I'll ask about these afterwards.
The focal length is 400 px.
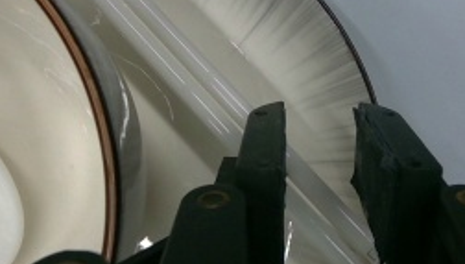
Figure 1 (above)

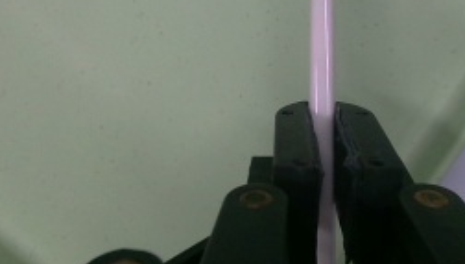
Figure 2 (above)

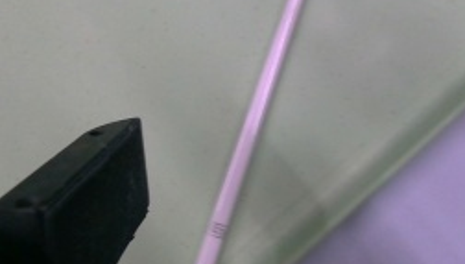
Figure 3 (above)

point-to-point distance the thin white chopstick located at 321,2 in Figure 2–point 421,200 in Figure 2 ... 5 centimeters
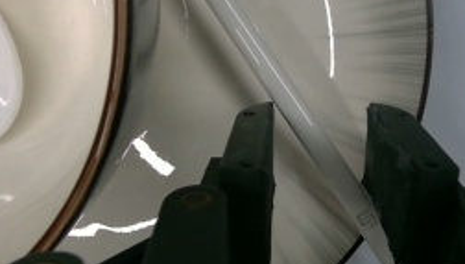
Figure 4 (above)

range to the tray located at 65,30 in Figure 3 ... 17 centimeters
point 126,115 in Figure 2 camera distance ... 14 centimeters
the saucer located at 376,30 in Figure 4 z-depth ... 11 centimeters
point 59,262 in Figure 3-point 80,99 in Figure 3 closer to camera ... Point 59,262 in Figure 3
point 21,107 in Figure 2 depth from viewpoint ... 16 centimeters
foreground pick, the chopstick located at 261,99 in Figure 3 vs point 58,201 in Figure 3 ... Point 58,201 in Figure 3
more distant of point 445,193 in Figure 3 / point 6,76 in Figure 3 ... Point 6,76 in Figure 3
